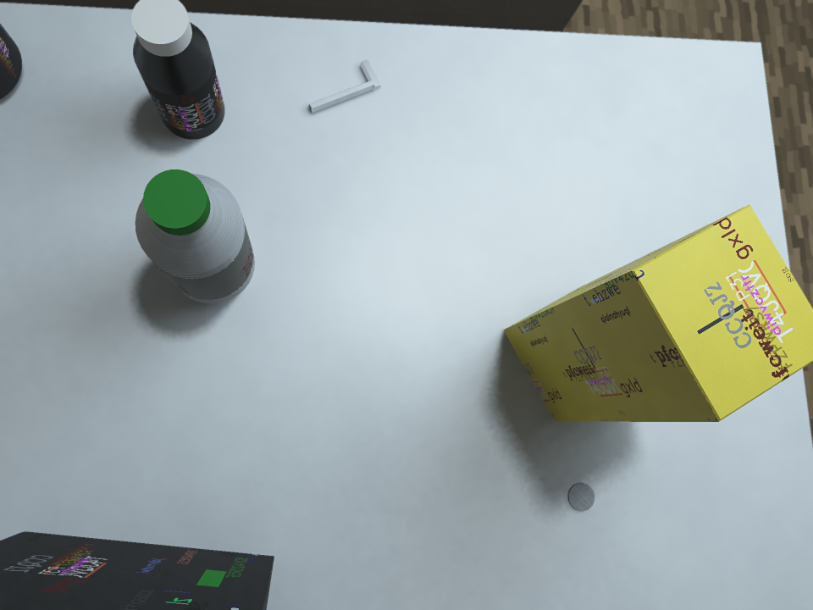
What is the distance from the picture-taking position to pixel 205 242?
0.357 m

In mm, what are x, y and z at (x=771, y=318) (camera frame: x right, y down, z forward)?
(162, 6, 303)

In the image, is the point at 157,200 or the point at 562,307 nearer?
the point at 157,200

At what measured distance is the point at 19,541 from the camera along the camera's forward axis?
1.287 ft

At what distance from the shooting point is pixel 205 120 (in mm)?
459

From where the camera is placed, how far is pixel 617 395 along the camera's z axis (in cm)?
37.0

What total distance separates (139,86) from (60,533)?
302mm

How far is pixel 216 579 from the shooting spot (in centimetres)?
36.2

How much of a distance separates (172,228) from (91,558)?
190mm

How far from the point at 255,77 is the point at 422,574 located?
1.203 ft

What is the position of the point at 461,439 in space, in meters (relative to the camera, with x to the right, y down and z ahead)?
(0.038, 0.093, 0.472)

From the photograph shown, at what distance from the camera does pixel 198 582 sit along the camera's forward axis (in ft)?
1.151

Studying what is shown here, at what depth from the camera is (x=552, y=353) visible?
1.398ft

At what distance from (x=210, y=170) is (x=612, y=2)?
123.7 cm

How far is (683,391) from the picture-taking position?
0.306 m

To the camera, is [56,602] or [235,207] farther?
[235,207]

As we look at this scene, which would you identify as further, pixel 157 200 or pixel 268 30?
pixel 268 30
